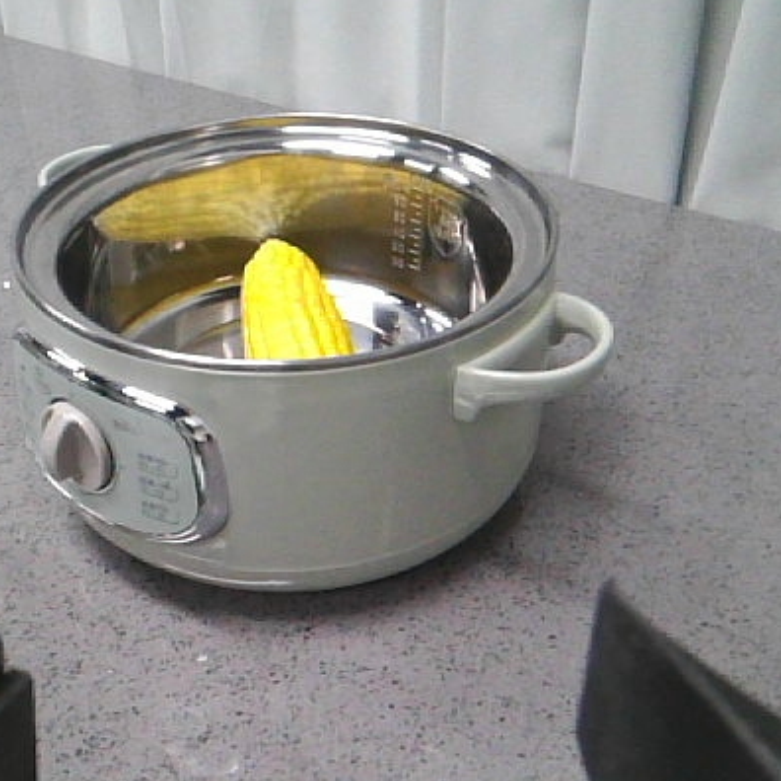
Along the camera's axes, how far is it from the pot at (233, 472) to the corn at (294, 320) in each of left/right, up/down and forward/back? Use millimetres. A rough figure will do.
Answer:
right 24mm, then up 65mm, then forward 70mm
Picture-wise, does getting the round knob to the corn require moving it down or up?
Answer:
up
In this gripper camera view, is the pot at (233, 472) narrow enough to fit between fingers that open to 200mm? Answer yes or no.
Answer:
no
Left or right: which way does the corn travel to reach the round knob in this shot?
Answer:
left
